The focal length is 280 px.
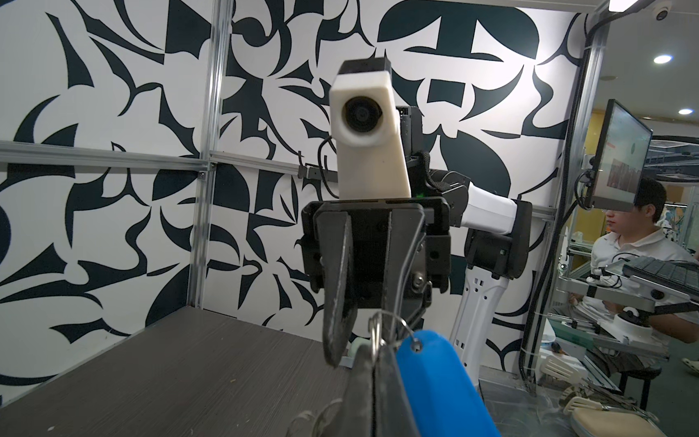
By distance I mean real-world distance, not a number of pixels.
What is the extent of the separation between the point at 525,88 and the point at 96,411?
111.9 centimetres

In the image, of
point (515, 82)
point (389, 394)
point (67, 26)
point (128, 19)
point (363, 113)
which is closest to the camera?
point (389, 394)

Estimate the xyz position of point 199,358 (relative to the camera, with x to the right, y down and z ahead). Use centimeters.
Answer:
(-35.0, 30.6, 69.5)

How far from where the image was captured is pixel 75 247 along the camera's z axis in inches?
24.52

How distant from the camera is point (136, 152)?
0.70 m

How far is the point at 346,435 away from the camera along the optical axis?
63 mm

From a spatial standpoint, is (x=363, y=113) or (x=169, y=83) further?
(x=169, y=83)

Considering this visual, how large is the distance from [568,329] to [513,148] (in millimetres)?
636

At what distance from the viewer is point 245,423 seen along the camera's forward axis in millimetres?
543

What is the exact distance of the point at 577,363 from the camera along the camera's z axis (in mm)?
726

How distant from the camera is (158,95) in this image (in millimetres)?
719

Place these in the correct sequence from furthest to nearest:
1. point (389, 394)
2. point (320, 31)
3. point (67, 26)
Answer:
point (320, 31), point (67, 26), point (389, 394)

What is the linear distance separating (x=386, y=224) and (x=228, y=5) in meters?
0.97

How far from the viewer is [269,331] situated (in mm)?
830

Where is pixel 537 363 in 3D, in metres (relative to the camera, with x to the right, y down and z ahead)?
(0.510, 0.364, 0.717)

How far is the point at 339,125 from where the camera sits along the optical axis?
149 millimetres

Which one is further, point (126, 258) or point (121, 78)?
point (126, 258)

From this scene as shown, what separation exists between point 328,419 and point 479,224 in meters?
0.45

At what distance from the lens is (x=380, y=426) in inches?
2.50

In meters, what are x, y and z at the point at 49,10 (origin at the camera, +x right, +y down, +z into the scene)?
(-0.512, -0.333, 0.503)

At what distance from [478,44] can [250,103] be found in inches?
26.59

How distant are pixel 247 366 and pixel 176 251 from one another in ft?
1.33

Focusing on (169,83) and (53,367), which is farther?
(169,83)
